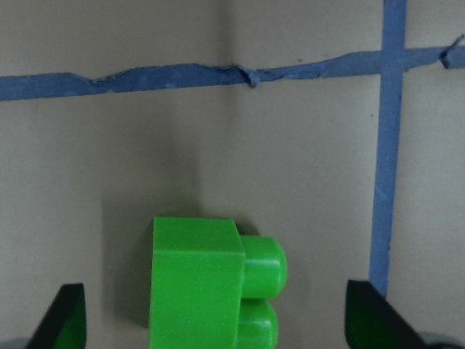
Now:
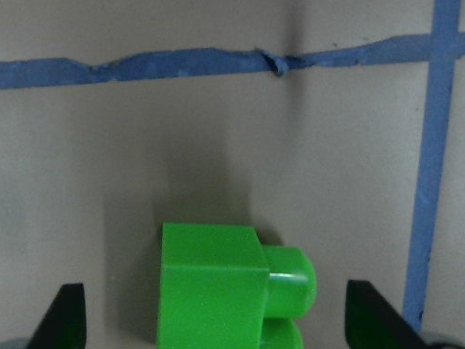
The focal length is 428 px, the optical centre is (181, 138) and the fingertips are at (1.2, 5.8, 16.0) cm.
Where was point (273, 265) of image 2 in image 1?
[249, 252]
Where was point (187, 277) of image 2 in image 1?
[175, 263]
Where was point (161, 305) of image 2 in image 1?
[153, 289]
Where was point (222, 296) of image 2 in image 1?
[205, 278]
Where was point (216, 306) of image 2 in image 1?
[201, 288]
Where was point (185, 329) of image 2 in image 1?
[174, 310]
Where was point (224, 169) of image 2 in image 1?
[206, 169]
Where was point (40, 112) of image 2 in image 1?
[46, 121]
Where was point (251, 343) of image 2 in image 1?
[231, 321]
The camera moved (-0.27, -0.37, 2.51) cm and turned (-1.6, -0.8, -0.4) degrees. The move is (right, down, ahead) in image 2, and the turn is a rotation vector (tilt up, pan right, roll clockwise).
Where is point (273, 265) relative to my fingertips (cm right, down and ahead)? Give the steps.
Match in image 1: (249, 252)
Lens distortion: small
Corrected for the turn = (249, 252) rotated by (1.6, 0.8, 0.4) degrees = (254, 240)
Disparity in y = 240 - 265 = -25 px
Pixels from centre = 240 - 138 = 102 px
Depth = (focal length × move down - pixels from centre × move ahead) / disparity = (428 × (-0.37) - 102 × 2.51) / (-25) = (-158.36 - 256.02) / (-25) = -414.38 / (-25) = 16.6 cm
Right of the camera = (x - centre x) × depth / focal length = (273 - 181) × 16.6 / 428 = 3.6 cm
Down from the camera = (y - centre y) × depth / focal length = (265 - 138) × 16.6 / 428 = 4.9 cm
From the fingertips = (right, down, depth) - fingertips = (3.6, 4.9, 16.6) - (1.2, 5.8, 16.0) = (2.4, -0.9, 0.6) cm
Between the fingers? maybe
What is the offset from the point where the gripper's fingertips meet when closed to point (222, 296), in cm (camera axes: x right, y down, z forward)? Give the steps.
Match in image 1: (205, 278)
Lens distortion: small
Corrected for the turn = (205, 278) rotated by (1.6, 0.8, 0.4) degrees = (210, 265)
Disparity in y = 265 - 296 = -31 px
Pixels from centre = 265 - 138 = 127 px
Depth = (focal length × move down - pixels from centre × move ahead) / disparity = (428 × (-0.37) - 127 × 2.51) / (-31) = (-158.36 - 318.77) / (-31) = -477.13 / (-31) = 15.4 cm
Right of the camera = (x - centre x) × depth / focal length = (222 - 181) × 15.4 / 428 = 1.5 cm
Down from the camera = (y - centre y) × depth / focal length = (296 - 138) × 15.4 / 428 = 5.7 cm
From the fingertips = (right, down, depth) - fingertips = (1.5, 5.7, 15.4) - (1.2, 5.8, 16.0) = (0.3, -0.1, -0.6) cm
Between the fingers? yes
